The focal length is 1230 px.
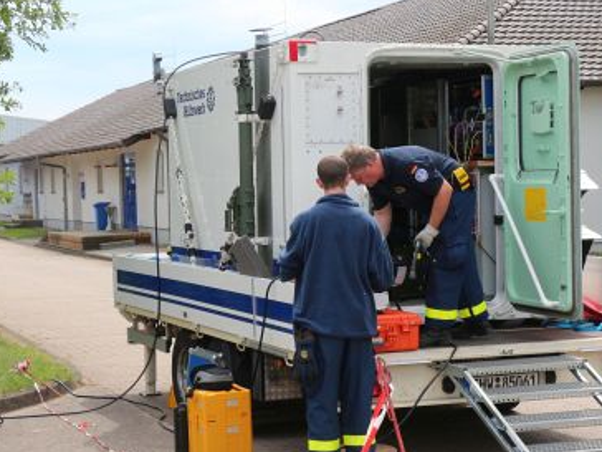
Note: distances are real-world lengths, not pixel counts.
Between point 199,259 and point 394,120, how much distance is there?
6.49 feet

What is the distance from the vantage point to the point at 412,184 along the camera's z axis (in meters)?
7.93

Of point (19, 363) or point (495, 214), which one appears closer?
point (495, 214)

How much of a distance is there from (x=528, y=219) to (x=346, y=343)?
2.03m

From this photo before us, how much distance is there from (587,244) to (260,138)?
2.53 metres

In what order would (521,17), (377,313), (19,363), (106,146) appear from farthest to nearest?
(106,146)
(521,17)
(19,363)
(377,313)

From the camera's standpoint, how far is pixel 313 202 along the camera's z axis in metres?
7.97

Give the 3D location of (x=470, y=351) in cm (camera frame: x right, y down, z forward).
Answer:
(104, 77, 749)

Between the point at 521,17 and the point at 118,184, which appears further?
the point at 118,184

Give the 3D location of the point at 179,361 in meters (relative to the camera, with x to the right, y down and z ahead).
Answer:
(-0.96, 1.07, 9.79)

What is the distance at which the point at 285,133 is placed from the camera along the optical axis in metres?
7.87

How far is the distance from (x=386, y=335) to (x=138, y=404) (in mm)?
3758

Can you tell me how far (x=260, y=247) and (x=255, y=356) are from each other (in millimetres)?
734

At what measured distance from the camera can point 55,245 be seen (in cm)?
3615

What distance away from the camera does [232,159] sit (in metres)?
8.76

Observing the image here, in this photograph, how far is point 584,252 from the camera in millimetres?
8818

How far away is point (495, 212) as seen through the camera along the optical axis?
28.9ft

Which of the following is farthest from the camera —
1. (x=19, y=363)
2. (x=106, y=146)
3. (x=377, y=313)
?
(x=106, y=146)

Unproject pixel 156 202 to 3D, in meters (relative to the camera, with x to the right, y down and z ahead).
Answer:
(-1.24, -0.20, 10.63)

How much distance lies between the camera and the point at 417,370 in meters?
7.39

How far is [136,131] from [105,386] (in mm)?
24948

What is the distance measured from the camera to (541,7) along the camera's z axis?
983 inches

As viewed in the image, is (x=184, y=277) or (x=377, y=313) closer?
(x=377, y=313)
